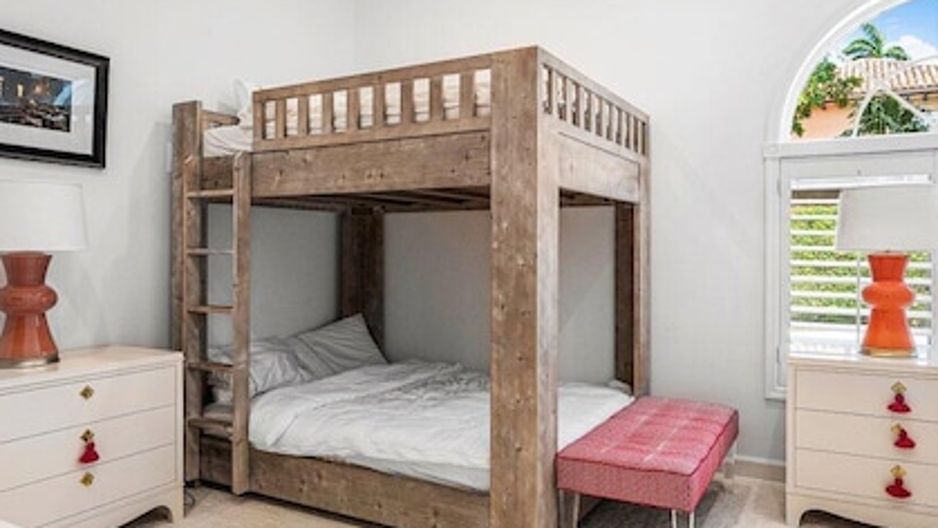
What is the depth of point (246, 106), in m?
3.54
